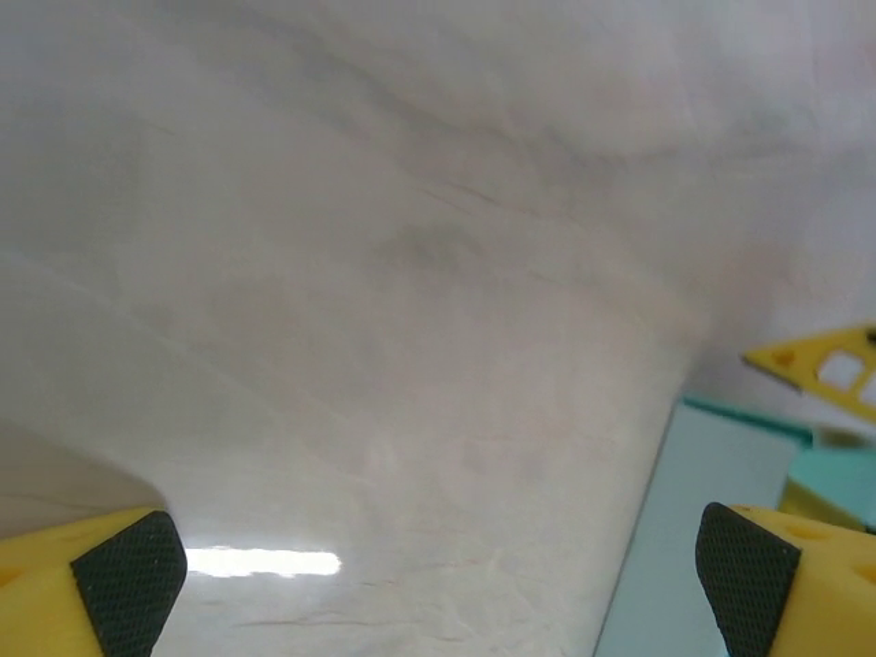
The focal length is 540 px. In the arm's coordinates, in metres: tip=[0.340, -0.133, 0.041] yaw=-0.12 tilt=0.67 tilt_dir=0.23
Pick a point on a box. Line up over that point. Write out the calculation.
Box: at (667, 548)
Going straight down, the gripper lands at: (359, 473)
Offset right in the image ≈ 0.106 m
Offset up in the image ≈ -0.057 m
Image right, in the arm's axes = (cos(yaw), sin(yaw)) = (cos(-0.12), sin(-0.12)) = (0.993, -0.120)
Image up, in the arm's axes = (-sin(yaw), cos(yaw)) = (0.120, 0.993)
Move = offset right * image right + offset up * image up = 0.106 * (0.993, -0.120) + (-0.057) * (0.120, 0.993) = (0.098, -0.069) m
New position = tip + move = (0.340, -0.133) + (0.098, -0.069) = (0.438, -0.202) m
Length of the move = sqrt(0.098^2 + (-0.069)^2) = 0.120 m
Lined up already (within 0.02 m)? 0.120 >= 0.02, so no
